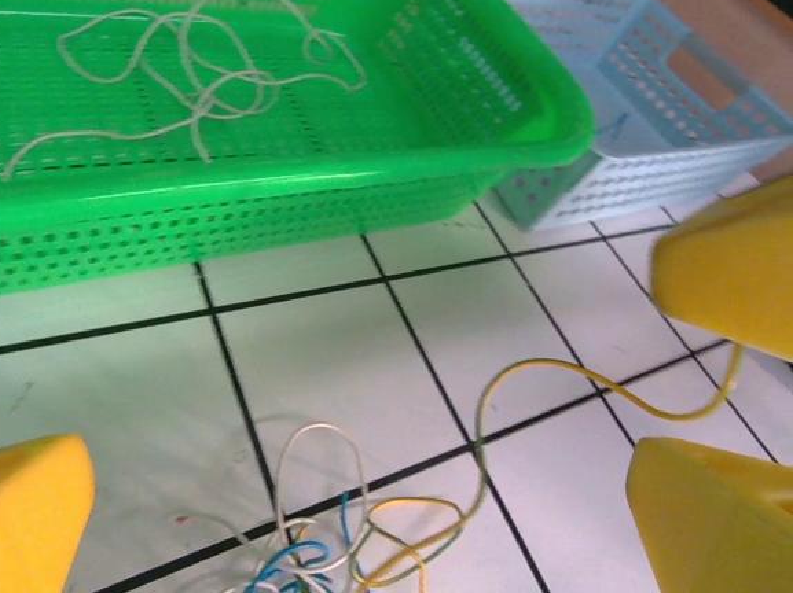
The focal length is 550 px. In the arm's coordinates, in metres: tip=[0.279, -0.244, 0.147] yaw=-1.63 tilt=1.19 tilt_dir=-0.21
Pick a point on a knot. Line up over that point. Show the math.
Knot: at (314, 542)
Where the gripper would land: below the image
Gap right in the image ~ 0.034 m
Gap up in the image ~ 0.019 m
Image right, in the arm's axes = (cos(yaw), sin(yaw)) = (cos(-1.63), sin(-1.63)) = (-0.059, -0.998)
Image up, in the arm's axes = (-sin(yaw), cos(yaw)) = (0.998, -0.059)
Move = gap right * image right + gap up * image up = 0.034 * (-0.059, -0.998) + 0.019 * (0.998, -0.059) = (0.017, -0.035) m
Target = tip + move = (0.279, -0.244) + (0.017, -0.035) = (0.296, -0.279) m
Distance to move = sqrt(0.017**2 + (-0.035)**2) = 0.039 m
Already lined up (within 0.02 m)? 0.039 >= 0.02, so no
